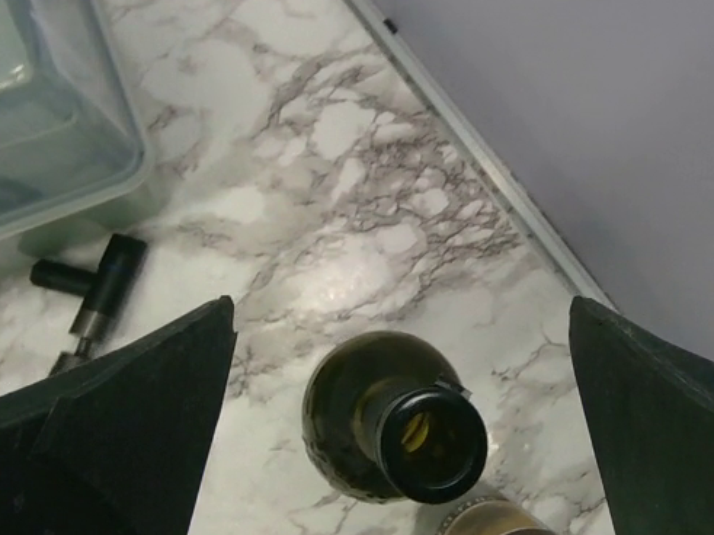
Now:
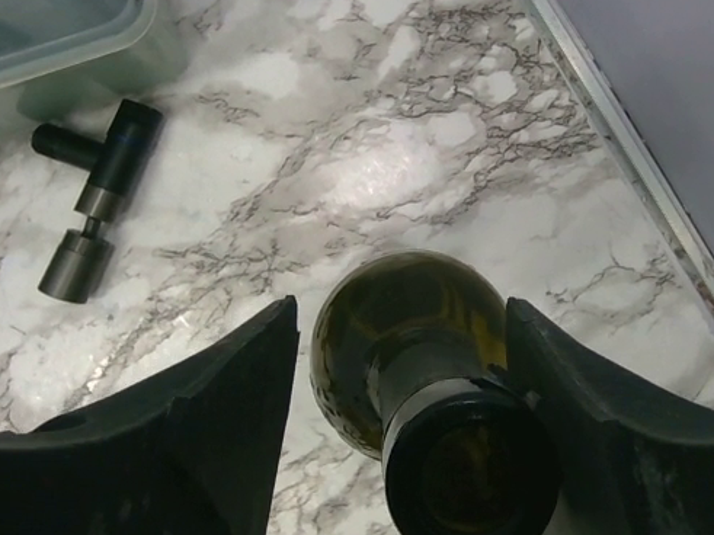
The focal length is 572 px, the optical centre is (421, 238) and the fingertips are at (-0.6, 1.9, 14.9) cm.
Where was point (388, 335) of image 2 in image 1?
[362, 390]
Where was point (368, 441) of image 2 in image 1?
[356, 484]
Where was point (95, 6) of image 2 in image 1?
[105, 163]
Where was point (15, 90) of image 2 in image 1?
[20, 234]
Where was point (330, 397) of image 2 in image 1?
[322, 450]
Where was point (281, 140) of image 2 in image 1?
[251, 259]
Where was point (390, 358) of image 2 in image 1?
[366, 405]
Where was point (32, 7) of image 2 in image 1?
[46, 168]
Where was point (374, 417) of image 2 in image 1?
[364, 461]
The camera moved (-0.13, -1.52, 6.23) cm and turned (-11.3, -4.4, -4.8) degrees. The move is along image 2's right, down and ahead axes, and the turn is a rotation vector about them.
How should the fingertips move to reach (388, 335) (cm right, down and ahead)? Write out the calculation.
In image 1: (362, 390)
Lens distortion: small
With the camera's turn undone = (362, 390) rotated by (11.3, 4.4, 4.8) degrees = (400, 270)
Disparity in y = 270 - 335 = -65 px
Pixels from centre = 270 - 238 = 32 px
Depth = (focal length * move down - pixels from centre * move ahead) / disparity = (572 * (-1.52) - 32 * 6.23) / (-65) = (-869.44 - 199.36) / (-65) = -1068.8 / (-65) = 16.4 cm
Right of the camera = (x - centre x) * depth / focal length = (388 - 421) * 16.4 / 572 = -0.9 cm
Down from the camera = (y - centre y) * depth / focal length = (335 - 238) * 16.4 / 572 = 2.8 cm
From the fingertips = (right, down, depth) - fingertips = (-0.9, 2.8, 16.4) - (-0.6, 1.9, 14.9) = (-0.3, 0.9, 1.5) cm
Between the fingers? maybe
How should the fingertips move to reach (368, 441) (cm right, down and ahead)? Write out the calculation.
In image 1: (356, 484)
Lens distortion: small
With the camera's turn undone = (356, 484) rotated by (11.3, 4.4, 4.8) degrees = (388, 354)
Disparity in y = 354 - 441 = -87 px
Pixels from centre = 354 - 238 = 116 px
Depth = (focal length * move down - pixels from centre * move ahead) / disparity = (572 * (-1.52) - 116 * 6.23) / (-87) = (-869.44 - 722.68) / (-87) = -1592.12 / (-87) = 18.3 cm
Right of the camera = (x - centre x) * depth / focal length = (368 - 421) * 18.3 / 572 = -1.7 cm
Down from the camera = (y - centre y) * depth / focal length = (441 - 238) * 18.3 / 572 = 6.5 cm
From the fingertips = (right, down, depth) - fingertips = (-1.7, 6.5, 18.3) - (-0.6, 1.9, 14.9) = (-1.1, 4.6, 3.4) cm
Between the fingers? no
